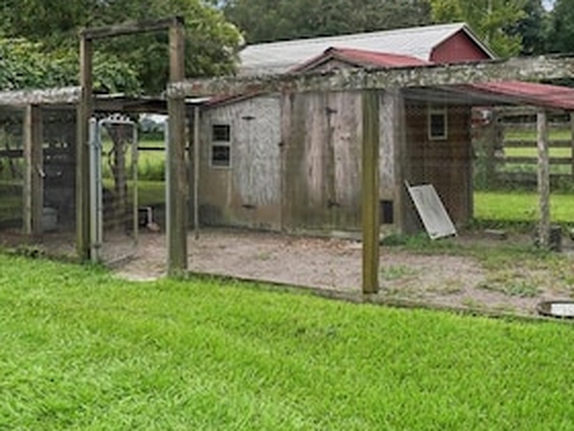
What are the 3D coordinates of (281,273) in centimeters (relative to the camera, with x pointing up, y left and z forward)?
(-53, 4, 692)

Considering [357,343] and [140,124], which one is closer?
[357,343]

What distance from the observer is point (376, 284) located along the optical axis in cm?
571

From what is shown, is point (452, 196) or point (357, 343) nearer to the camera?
point (357, 343)

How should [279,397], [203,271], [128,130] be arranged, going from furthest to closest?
1. [128,130]
2. [203,271]
3. [279,397]

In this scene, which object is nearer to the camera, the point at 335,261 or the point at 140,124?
the point at 335,261

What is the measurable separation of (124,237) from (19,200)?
4.55 feet

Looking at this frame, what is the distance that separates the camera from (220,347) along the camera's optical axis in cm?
449

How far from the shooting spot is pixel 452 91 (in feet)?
26.8

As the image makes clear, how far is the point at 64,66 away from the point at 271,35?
2152cm

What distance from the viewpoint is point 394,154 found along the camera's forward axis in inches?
364

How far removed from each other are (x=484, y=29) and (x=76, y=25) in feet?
34.2

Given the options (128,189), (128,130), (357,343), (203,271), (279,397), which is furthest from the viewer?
(128,189)

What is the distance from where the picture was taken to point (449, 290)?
6165 mm

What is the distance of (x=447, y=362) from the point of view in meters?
4.20

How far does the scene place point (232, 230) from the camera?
1023 cm

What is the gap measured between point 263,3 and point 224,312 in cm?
3160

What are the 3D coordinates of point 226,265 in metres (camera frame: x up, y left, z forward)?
(-0.48, 0.59, 7.40)

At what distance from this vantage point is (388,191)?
30.5ft

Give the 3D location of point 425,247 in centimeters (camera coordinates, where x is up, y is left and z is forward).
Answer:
(-35, -162, 854)

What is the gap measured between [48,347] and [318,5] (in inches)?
1221

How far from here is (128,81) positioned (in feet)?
41.7

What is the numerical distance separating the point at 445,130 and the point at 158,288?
5.10 metres
